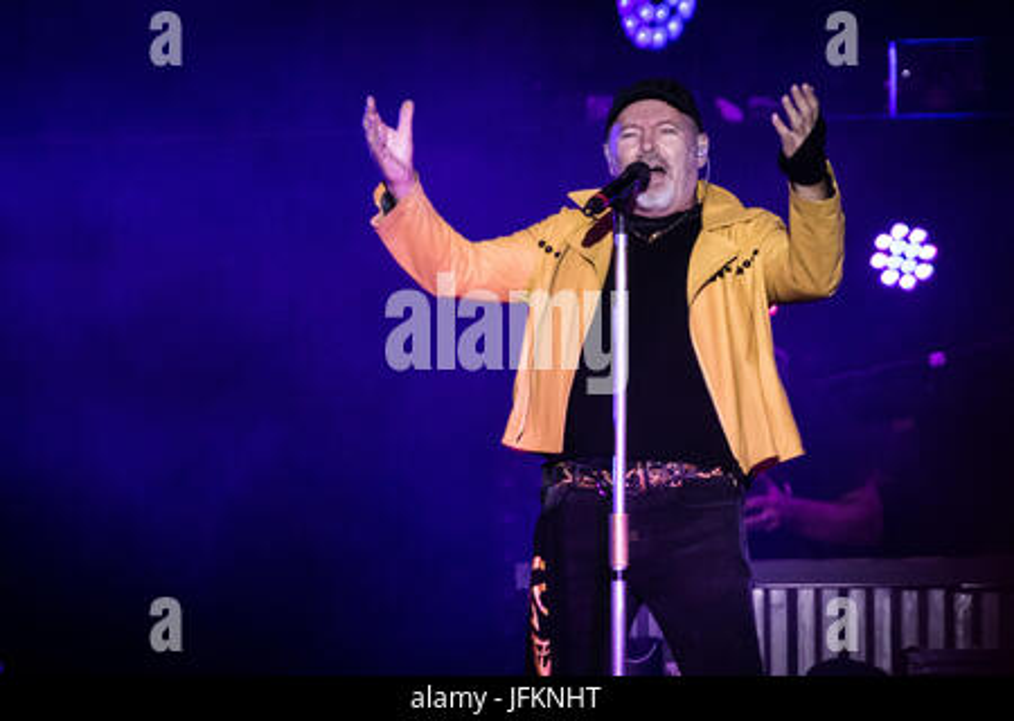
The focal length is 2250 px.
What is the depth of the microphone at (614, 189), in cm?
531.6
